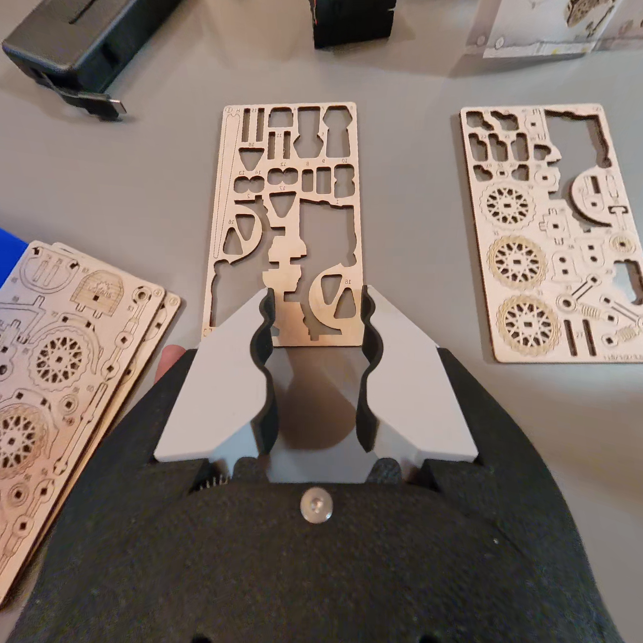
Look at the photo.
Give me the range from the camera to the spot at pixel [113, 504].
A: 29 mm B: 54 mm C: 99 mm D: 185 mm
B
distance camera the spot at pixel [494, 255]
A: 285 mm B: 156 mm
B
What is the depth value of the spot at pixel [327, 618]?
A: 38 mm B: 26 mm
A
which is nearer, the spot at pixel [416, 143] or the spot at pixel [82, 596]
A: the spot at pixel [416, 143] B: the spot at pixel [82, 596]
B
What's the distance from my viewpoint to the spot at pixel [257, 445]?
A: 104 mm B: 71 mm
B
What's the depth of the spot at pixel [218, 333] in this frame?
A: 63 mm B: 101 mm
B
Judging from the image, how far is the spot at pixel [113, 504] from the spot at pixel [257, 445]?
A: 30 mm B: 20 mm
A
